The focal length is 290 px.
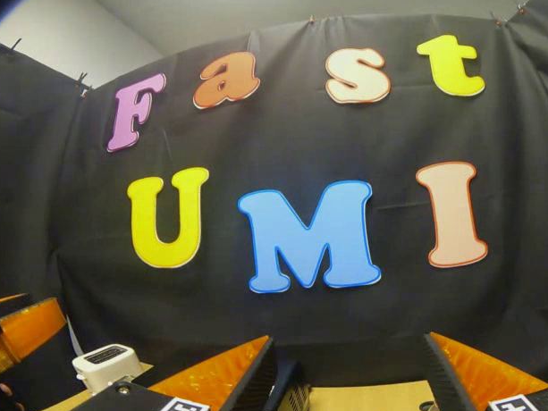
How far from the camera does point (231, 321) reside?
0.756 metres

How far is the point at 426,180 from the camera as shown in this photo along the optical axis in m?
0.670

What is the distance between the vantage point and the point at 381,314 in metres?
0.652

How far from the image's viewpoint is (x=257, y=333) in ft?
2.402

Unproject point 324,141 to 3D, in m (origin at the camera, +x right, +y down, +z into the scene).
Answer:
(0.131, -0.199, 0.758)

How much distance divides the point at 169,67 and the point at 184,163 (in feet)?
1.656

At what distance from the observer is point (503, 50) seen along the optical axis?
62.6 centimetres

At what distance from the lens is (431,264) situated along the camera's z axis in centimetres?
63.6

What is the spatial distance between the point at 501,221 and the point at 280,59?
0.881 metres

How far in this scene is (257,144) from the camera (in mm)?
802

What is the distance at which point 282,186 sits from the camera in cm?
76.7

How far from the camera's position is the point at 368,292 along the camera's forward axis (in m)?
0.671

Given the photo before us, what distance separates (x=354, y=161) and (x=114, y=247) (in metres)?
0.844

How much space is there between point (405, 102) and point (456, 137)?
7.41 inches

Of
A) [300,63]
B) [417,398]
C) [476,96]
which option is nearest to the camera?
[417,398]

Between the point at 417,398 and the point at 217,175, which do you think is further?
the point at 217,175

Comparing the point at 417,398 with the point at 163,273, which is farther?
the point at 163,273

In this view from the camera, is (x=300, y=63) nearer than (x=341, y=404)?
No

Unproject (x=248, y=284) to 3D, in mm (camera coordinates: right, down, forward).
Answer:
(-78, 241, 755)

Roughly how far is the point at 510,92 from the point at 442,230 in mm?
580

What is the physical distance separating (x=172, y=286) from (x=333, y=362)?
530mm

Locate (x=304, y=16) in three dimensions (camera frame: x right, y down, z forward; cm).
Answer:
(11.4, -167.8, 178.0)

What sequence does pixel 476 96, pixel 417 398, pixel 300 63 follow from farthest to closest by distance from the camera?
1. pixel 300 63
2. pixel 476 96
3. pixel 417 398
